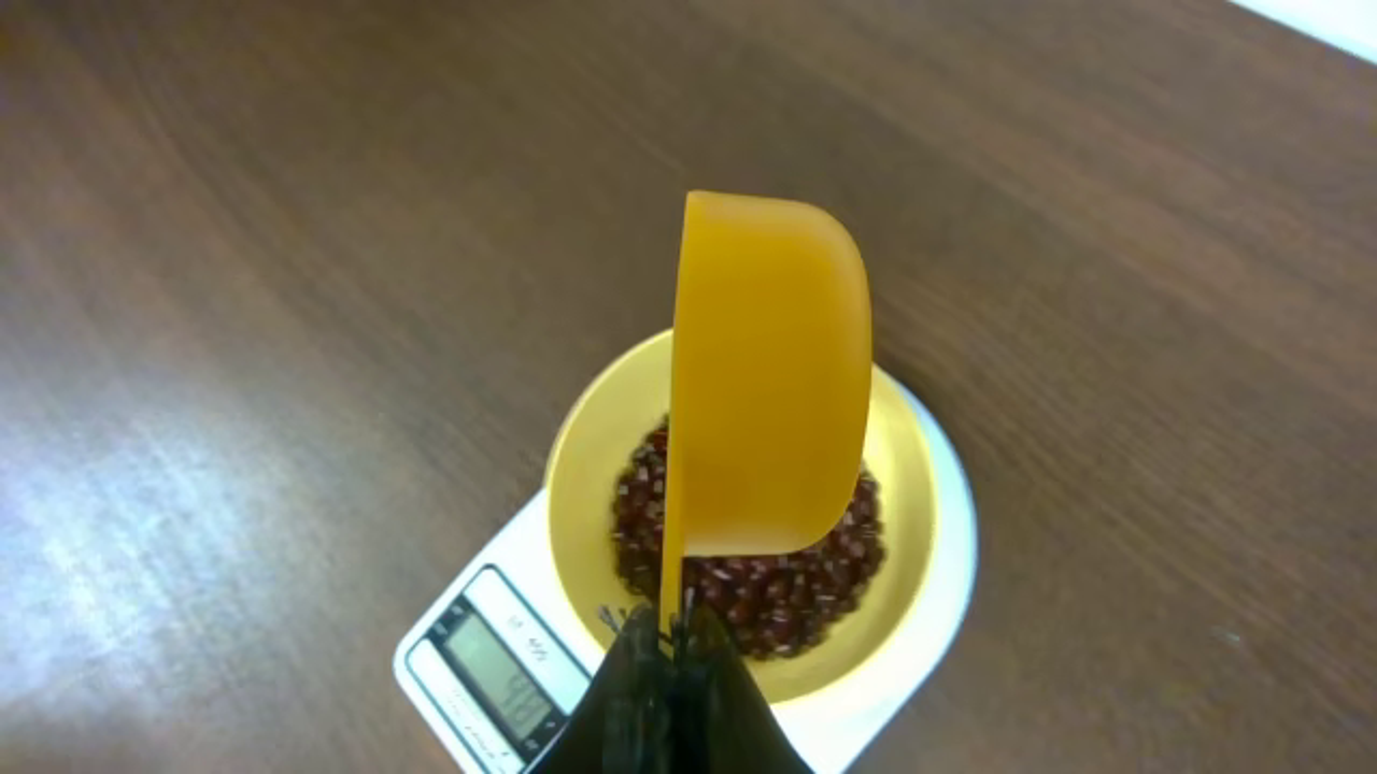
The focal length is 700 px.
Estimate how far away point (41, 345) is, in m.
0.397
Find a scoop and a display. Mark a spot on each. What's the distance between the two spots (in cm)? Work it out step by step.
Scoop: pixel (771, 297), depth ~ 10.8 cm
Display: pixel (508, 689), depth ~ 26.9 cm
Offset in the image plane ~ 15.4 cm
Depth offset = 26.9 - 10.8 = 16.1 cm
Distance = sqrt(offset in the image plane**2 + depth offset**2) = sqrt(15.4**2 + 16.1**2) = 22.3 cm
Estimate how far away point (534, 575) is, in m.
0.277
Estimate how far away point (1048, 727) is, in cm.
24.9
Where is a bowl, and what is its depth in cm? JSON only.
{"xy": [618, 411], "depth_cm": 24.5}
